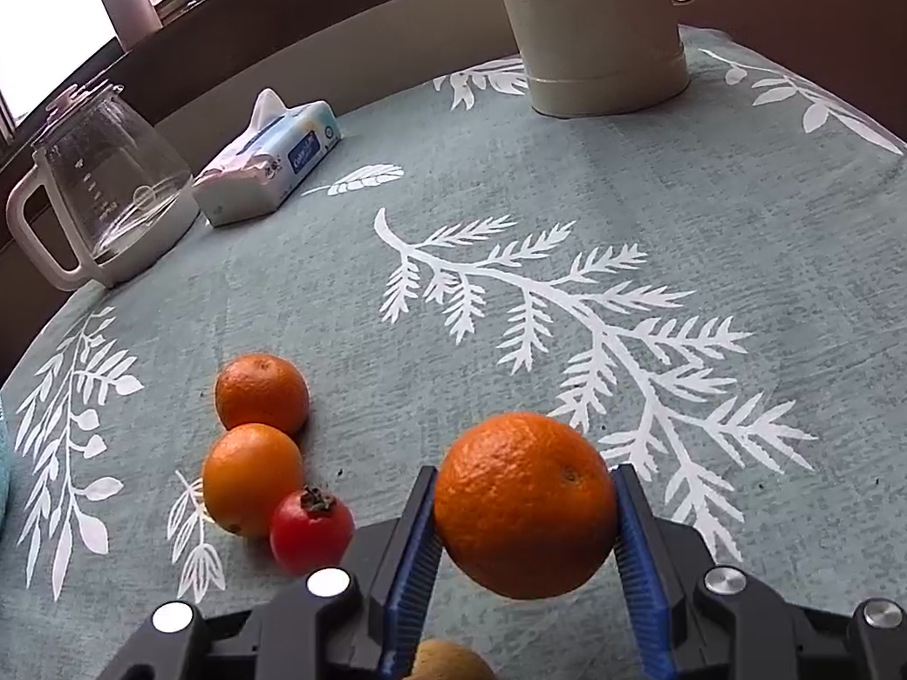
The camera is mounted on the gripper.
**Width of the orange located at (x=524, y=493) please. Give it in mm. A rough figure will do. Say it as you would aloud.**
thirty-five millimetres

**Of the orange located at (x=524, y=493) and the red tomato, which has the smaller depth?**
the orange

